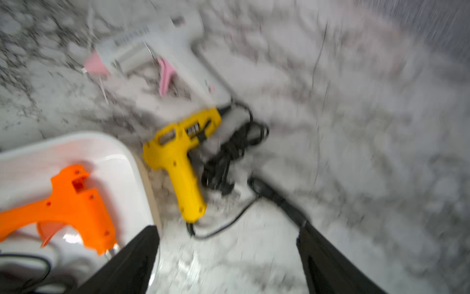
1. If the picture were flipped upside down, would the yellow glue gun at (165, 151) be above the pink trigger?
yes
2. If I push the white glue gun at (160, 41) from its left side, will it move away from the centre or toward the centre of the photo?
toward the centre
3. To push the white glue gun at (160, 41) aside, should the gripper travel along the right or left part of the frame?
left
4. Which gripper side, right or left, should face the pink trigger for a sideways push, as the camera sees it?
left
